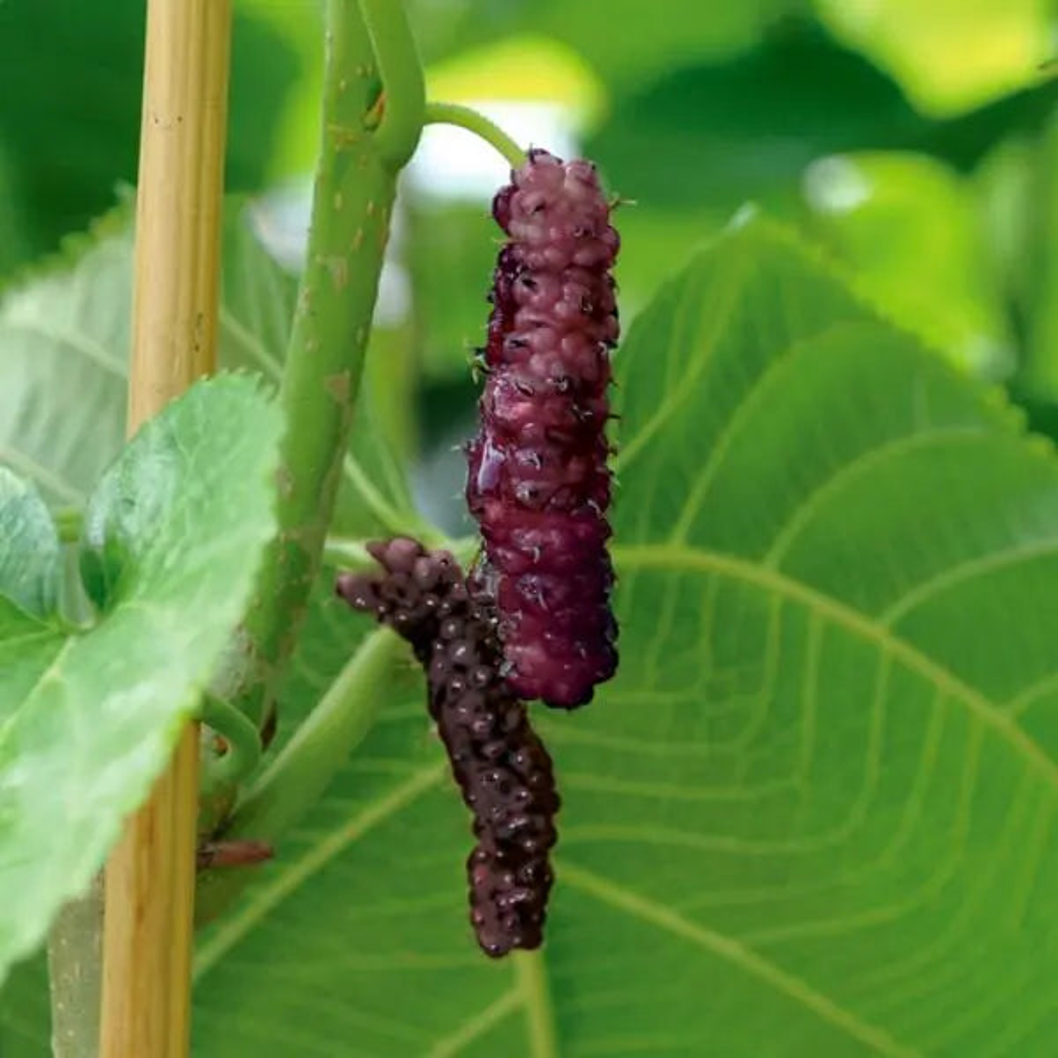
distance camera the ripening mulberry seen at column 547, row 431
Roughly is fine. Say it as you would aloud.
Four hundred fourteen millimetres.

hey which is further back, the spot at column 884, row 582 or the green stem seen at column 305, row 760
The spot at column 884, row 582.

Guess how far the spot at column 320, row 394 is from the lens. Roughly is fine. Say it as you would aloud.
Four hundred fifty-two millimetres.

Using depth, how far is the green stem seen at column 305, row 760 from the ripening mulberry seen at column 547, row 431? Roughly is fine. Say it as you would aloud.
Eighty-five millimetres.

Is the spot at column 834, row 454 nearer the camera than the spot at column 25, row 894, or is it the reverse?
The spot at column 25, row 894.

